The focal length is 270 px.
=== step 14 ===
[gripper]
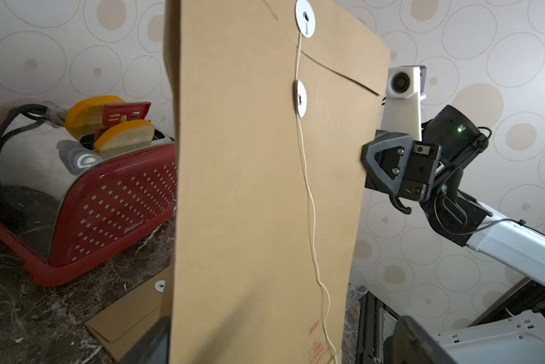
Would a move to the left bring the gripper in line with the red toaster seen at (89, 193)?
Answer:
yes
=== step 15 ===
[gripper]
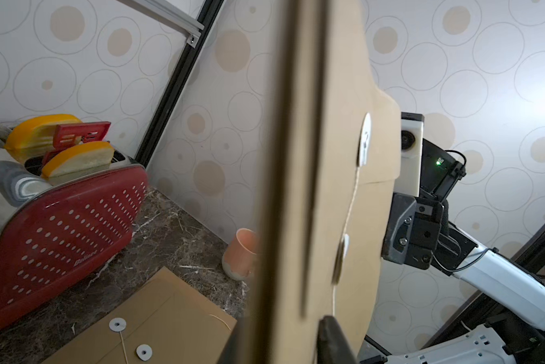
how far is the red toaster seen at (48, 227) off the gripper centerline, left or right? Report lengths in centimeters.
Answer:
left 29.2 centimetres
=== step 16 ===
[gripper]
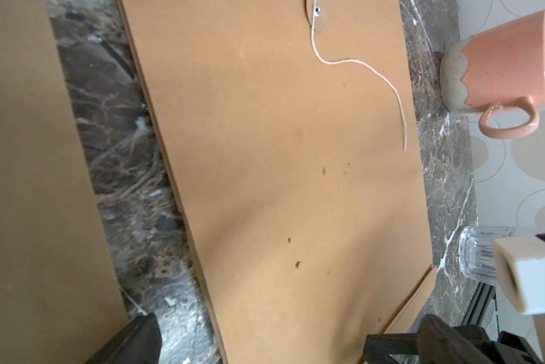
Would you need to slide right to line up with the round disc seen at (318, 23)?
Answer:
yes
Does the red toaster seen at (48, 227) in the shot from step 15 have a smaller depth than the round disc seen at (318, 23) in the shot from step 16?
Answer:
no
